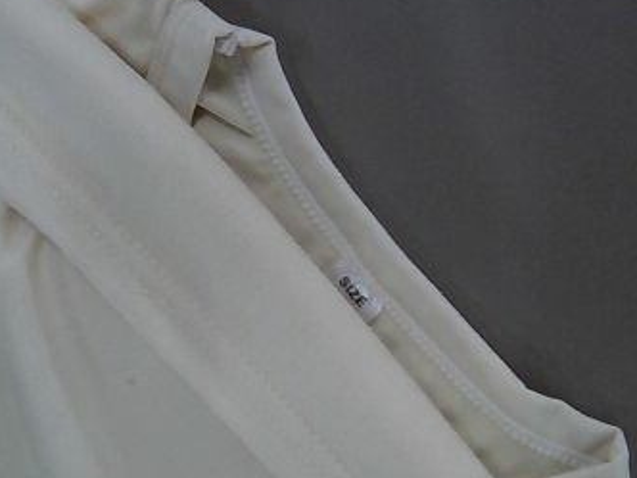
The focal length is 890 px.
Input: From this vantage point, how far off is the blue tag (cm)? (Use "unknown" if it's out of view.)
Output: unknown
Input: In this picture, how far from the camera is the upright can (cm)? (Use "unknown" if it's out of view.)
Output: unknown
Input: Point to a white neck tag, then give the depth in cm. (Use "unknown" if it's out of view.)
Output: <353, 294>, 25.7cm
